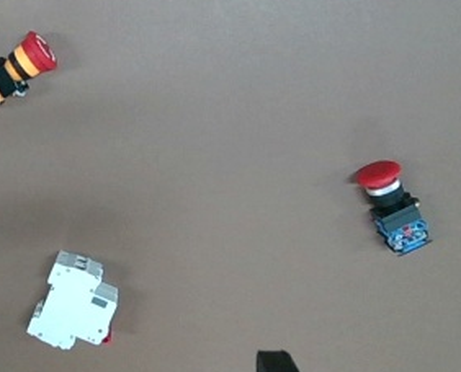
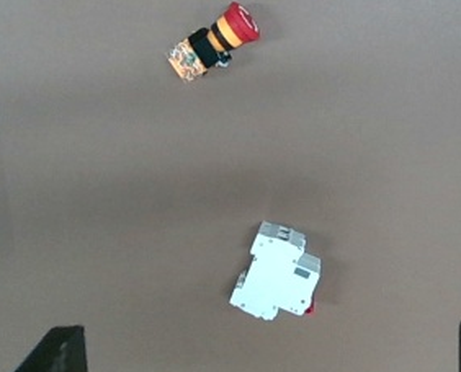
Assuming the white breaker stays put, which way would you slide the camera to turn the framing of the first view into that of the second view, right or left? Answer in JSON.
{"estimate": "left"}
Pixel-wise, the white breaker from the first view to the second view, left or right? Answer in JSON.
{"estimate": "right"}
